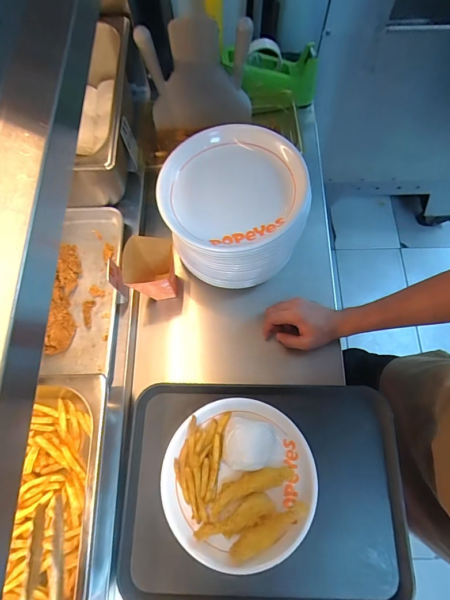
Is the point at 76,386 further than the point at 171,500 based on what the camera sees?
No

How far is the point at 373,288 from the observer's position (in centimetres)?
151.4

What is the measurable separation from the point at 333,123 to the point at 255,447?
97.4 cm

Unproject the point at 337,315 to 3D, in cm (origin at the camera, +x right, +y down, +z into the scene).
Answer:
(18.2, 2.6, 54.8)

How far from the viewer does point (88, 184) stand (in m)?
0.555

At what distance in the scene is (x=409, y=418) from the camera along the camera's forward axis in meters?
0.614

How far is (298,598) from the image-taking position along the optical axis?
464 mm

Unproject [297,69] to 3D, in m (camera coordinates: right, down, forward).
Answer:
(0.150, -0.474, 0.700)

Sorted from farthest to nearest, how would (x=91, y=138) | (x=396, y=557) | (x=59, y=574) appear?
(x=91, y=138), (x=396, y=557), (x=59, y=574)

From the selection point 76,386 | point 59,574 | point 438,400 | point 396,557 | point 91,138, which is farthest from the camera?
point 91,138

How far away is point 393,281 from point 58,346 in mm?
1430

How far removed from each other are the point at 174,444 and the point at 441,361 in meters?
0.512

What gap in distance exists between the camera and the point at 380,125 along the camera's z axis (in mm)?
1101

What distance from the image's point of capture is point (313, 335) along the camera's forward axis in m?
0.536

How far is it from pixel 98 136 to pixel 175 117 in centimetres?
16.6

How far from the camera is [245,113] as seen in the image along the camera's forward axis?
0.735 m

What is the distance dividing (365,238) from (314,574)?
1341 millimetres

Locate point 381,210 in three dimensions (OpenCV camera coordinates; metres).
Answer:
(0.717, -0.411, 1.558)

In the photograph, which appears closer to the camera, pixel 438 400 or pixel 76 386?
pixel 76 386

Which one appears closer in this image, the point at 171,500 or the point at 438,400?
the point at 171,500

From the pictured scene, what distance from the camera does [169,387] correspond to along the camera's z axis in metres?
0.559

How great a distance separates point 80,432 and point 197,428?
0.171 m

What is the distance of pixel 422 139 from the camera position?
1.152m
